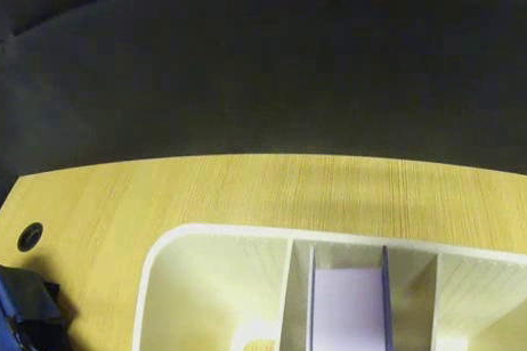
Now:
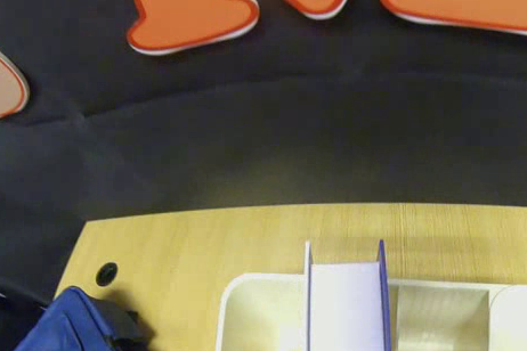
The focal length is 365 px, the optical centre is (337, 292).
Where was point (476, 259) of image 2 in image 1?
[492, 235]
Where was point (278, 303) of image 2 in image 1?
[237, 275]
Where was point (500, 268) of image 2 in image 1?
[521, 246]
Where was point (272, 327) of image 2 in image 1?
[225, 311]
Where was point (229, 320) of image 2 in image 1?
[157, 296]
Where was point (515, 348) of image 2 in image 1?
out of view
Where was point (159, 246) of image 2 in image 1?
[92, 203]
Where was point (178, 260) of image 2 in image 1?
[114, 220]
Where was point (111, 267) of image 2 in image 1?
[36, 228]
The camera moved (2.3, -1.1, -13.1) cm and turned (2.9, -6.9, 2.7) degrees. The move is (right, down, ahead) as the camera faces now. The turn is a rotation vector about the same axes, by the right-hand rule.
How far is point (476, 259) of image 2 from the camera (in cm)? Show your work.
Match in image 1: (492, 235)
Lens distortion: too large to triangulate
Depth by eye ≈ 51.9 cm
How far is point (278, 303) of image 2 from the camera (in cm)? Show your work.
Match in image 1: (237, 275)
Lens distortion: small
Corrected for the turn = (237, 275) rotated by (-2.9, 6.9, -2.7) degrees = (283, 297)
Disparity in y = 297 − 303 = -6 px, too small to triangulate
Depth by eye ≈ 38.7 cm
